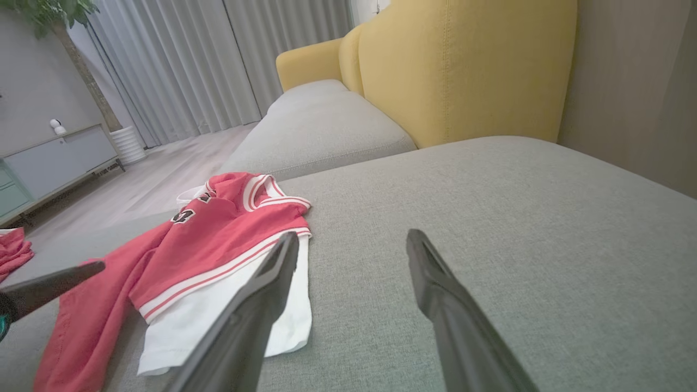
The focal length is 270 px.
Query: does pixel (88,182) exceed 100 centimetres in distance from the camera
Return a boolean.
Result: true
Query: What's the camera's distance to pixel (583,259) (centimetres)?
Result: It's 20.8 centimetres away.
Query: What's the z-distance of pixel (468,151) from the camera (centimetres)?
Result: Roughly 42.8 centimetres.
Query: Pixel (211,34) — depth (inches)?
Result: Somewhere near 120.2 inches.
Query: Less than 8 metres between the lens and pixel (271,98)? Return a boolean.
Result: true
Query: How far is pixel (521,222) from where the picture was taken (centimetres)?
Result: I'd say 25.4 centimetres.
